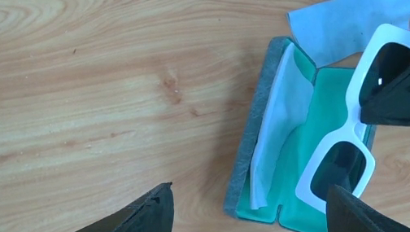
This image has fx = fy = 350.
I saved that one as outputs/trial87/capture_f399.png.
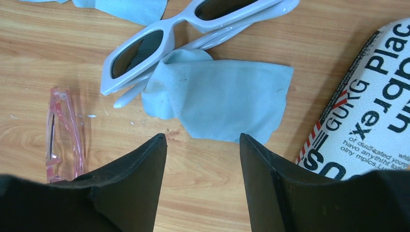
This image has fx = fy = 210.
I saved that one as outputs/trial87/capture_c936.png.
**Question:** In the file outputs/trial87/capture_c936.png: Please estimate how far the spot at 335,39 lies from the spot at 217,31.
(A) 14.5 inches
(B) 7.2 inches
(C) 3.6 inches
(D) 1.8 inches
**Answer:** C

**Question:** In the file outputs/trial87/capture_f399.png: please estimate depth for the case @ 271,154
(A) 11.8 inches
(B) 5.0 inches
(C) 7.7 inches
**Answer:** A

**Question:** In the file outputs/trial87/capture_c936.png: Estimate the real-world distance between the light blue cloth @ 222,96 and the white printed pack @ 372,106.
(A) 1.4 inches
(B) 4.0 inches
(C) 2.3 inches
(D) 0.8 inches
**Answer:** B

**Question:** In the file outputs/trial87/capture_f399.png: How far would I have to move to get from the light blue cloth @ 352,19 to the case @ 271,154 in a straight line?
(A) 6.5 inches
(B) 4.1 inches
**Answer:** A

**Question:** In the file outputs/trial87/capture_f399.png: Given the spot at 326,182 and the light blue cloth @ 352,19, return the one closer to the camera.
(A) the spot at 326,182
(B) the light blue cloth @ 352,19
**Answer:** A

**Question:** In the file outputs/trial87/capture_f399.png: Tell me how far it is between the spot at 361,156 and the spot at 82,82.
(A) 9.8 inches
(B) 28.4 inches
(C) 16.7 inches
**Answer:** A

